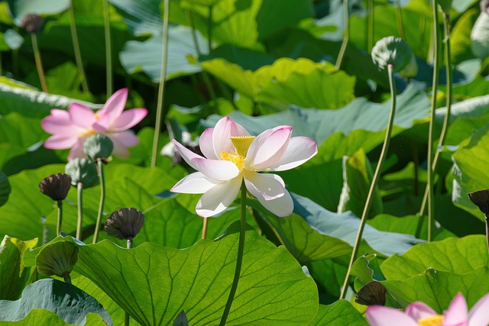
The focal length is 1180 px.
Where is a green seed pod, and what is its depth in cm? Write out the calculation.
Location: (391, 53)
Endpoints: (372, 51), (412, 56)
Apparent size = √((412 - 372)² + (56 - 51)²) = 40 px
Real size ≈ 7.2 cm
Distance = focal length × real size / apparent size = 1180 × 7.2 / 40 = 212.4 cm
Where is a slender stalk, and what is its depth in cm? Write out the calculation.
Location: (374, 179)
Endpoints: (344, 296), (392, 67)
Apparent size = √((392 - 344)² + (296 - 67)²) = 234 px
Real size ≈ 40.1 cm
Distance = focal length × real size / apparent size = 1180 × 40.1 / 234 = 202.2 cm
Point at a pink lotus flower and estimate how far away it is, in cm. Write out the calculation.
Location: (243, 166)
Endpoints: (171, 190), (316, 152)
Apparent size = √((316 - 171)² + (190 - 152)²) = 150 px
Real size ≈ 21.8 cm
Distance = focal length × real size / apparent size = 1180 × 21.8 / 150 = 171.5 cm
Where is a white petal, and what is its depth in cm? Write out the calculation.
Location: (296, 153)
Endpoints: (267, 170), (313, 140)
Apparent size = √((313 - 267)² + (170 - 140)²) = 55 px
Real size ≈ 8.1 cm
Distance = focal length × real size / apparent size = 1180 × 8.1 / 55 = 173.8 cm
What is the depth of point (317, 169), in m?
2.778
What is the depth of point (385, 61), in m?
2.083
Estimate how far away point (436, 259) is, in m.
2.113
